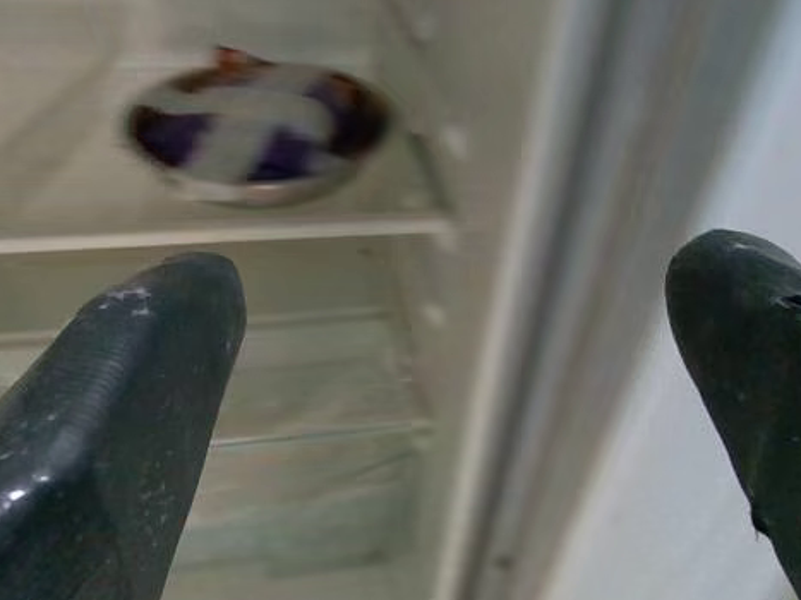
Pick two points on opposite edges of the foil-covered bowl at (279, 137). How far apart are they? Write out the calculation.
Physical span ≈ 15.1 cm
Endpoints: (130, 106), (368, 156)
Apparent span = sqrt((368 - 130)^2 + (156 - 106)^2) = 243 px
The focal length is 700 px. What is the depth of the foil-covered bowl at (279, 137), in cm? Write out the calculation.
Distance = focal length * physical span / apparent span = 700 * 15.1 / 243 = 43.5 cm
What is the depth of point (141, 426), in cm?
6.7
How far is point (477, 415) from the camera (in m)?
0.40
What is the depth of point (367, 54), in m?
0.57
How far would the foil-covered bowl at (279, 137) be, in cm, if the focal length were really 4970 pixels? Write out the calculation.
Distance = focal length * physical span / apparent span = 4970 * 15.1 / 243 = 308.8 cm
